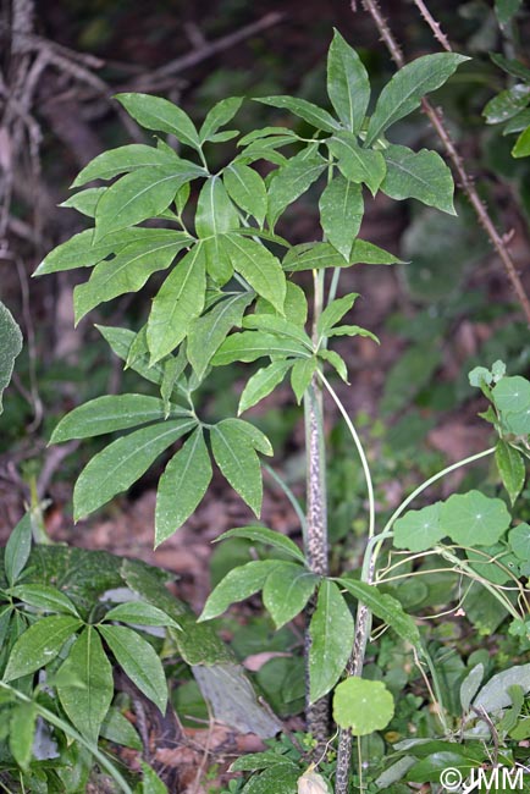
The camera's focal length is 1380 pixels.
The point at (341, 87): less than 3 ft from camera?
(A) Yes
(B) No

(B) No

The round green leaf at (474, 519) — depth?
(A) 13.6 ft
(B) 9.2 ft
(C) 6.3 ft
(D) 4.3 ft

(D) 4.3 ft

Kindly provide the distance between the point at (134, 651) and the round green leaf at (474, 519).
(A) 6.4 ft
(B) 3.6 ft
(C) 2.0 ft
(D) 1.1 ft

(D) 1.1 ft

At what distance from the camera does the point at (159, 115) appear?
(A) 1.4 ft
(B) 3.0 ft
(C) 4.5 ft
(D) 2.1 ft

(C) 4.5 ft

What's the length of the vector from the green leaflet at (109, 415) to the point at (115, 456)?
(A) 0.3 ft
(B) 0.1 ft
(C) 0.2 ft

(C) 0.2 ft

